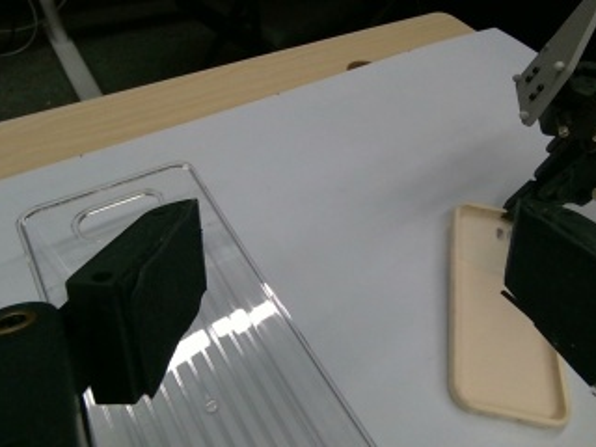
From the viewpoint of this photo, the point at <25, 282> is 28.8 cm away.
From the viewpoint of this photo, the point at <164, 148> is 37.5 cm away.
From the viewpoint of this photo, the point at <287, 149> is 38.9 cm away.
